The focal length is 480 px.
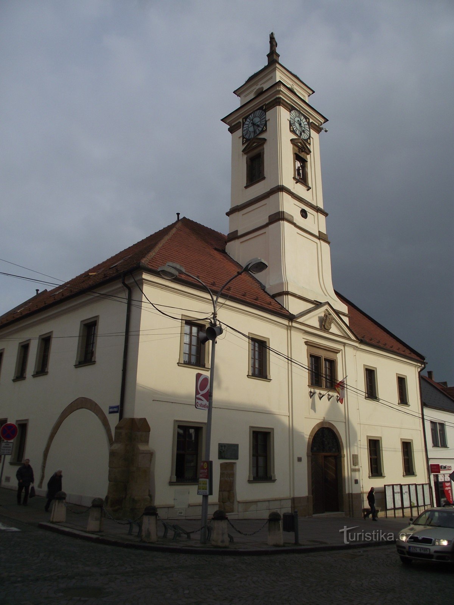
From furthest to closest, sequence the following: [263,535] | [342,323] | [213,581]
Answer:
[342,323], [263,535], [213,581]

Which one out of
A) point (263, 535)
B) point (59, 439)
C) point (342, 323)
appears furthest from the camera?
point (342, 323)

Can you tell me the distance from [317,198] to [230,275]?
8811 millimetres

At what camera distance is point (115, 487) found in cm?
1373

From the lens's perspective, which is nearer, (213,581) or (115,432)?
(213,581)

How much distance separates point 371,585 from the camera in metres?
8.91

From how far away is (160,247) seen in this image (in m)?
18.7

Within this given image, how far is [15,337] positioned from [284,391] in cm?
1314

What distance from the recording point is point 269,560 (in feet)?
35.0

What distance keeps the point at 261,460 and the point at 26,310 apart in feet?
45.8

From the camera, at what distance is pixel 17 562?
8680mm

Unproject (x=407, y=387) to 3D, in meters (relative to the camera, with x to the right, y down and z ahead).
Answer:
(10.85, 5.14, 29.00)

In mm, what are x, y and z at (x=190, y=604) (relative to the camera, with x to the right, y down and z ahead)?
(-524, 4294, 6848)

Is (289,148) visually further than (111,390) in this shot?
Yes

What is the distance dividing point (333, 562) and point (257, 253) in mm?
15530

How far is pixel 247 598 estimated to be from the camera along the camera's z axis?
24.1ft

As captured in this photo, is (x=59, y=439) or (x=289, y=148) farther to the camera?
(x=289, y=148)

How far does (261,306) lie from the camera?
19.8 meters

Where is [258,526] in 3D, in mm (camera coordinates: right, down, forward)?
(1040, 7283, 15680)

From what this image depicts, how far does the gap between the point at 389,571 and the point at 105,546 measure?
6219mm

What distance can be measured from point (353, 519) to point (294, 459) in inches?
165

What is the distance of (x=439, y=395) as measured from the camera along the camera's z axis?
3453 centimetres

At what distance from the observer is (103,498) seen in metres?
14.9
